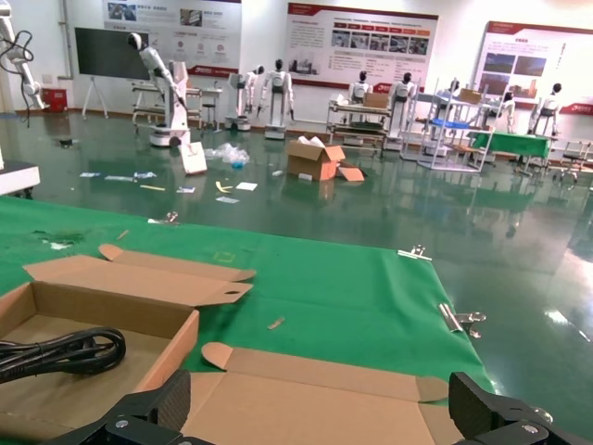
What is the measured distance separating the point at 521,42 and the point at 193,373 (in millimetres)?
7440

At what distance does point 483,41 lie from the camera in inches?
239.68

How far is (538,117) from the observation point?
19.724 ft

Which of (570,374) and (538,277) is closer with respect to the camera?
(570,374)

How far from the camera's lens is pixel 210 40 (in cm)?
672.6

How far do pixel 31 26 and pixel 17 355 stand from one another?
27.807ft

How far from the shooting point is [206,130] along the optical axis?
273.60 inches

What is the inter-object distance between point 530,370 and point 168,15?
758.9 centimetres

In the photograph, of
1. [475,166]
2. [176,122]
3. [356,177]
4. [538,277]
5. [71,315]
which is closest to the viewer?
[71,315]

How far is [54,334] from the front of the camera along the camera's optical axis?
18.80 inches

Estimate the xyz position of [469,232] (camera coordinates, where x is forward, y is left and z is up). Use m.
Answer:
(3.324, -1.570, -0.066)

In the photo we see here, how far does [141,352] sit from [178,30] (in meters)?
7.588

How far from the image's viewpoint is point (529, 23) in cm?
595.7

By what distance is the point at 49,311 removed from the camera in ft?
1.666

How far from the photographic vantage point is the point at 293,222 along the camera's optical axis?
3138 mm

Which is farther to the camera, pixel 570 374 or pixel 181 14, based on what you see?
pixel 181 14

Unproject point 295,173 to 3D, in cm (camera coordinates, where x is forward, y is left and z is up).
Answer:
(447.8, 4.1, 62.9)

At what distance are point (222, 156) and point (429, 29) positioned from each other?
168.58 inches

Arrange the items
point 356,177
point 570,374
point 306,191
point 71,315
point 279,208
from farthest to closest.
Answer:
point 356,177, point 306,191, point 279,208, point 570,374, point 71,315

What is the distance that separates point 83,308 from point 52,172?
4.083 meters

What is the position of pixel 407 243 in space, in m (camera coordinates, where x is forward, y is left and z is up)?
(2.948, -0.883, -0.149)

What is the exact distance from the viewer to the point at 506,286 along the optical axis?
2419 millimetres
